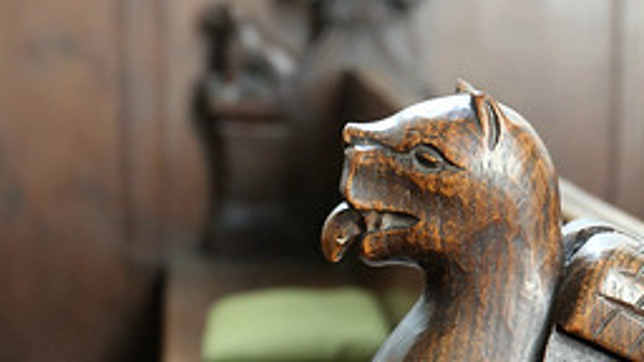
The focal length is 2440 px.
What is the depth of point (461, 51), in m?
5.281
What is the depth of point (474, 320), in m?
1.431
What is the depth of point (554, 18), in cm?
533.2
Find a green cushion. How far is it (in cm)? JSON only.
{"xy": [295, 333], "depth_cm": 403.8}
